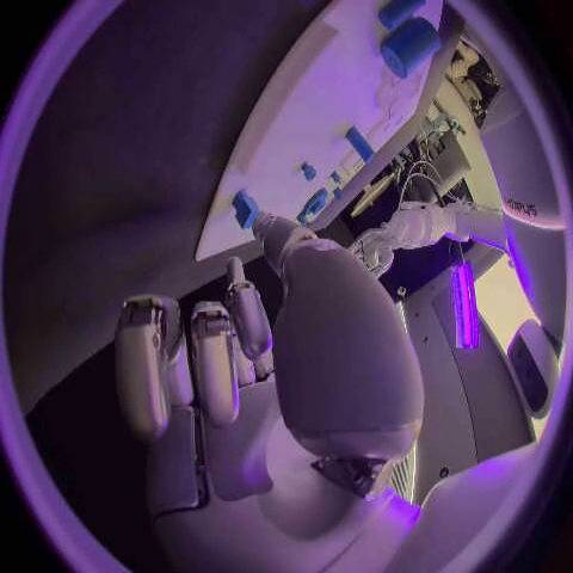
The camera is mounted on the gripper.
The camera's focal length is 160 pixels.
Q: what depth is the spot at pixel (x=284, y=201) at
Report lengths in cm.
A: 22.1 cm
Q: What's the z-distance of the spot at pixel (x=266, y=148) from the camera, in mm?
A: 104 mm
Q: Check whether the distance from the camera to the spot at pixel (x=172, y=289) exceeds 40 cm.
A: no
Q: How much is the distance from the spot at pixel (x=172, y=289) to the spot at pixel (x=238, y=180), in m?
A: 0.156 m
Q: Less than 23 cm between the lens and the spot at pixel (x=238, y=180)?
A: yes
